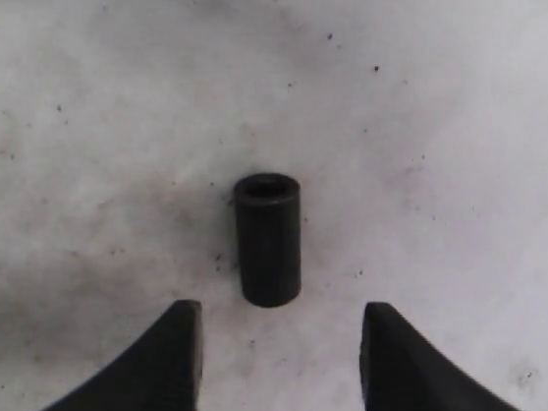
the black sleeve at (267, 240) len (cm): 4.0
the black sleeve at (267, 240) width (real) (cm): 1.9
